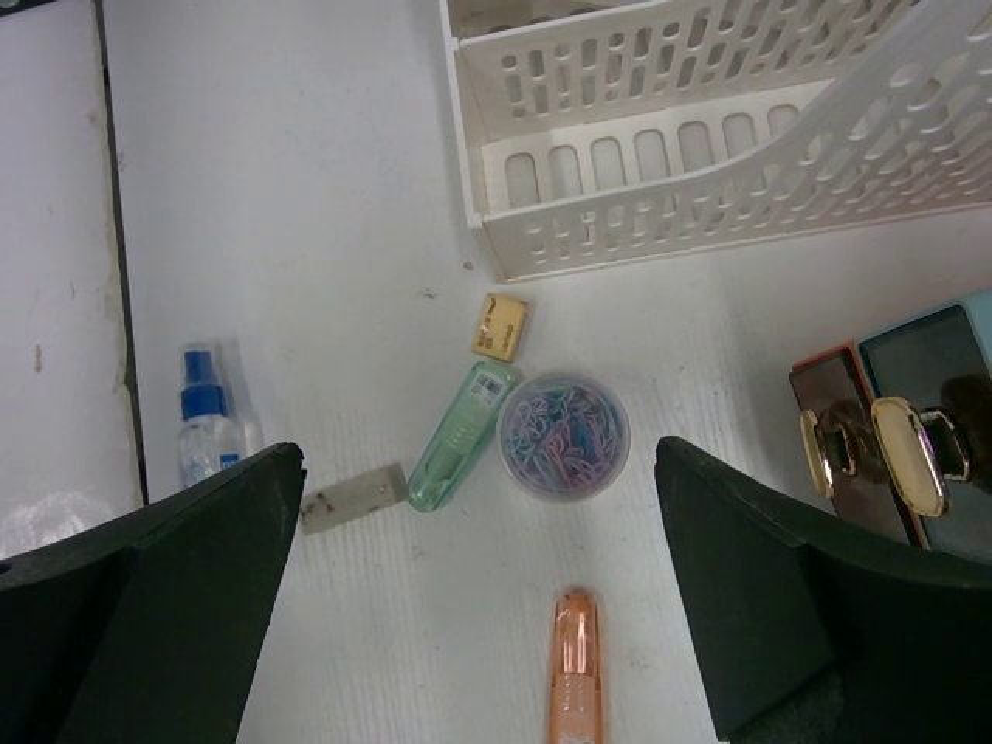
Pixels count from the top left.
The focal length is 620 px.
Do you know how far the fingertips are from the yellow eraser in cm?

17.9

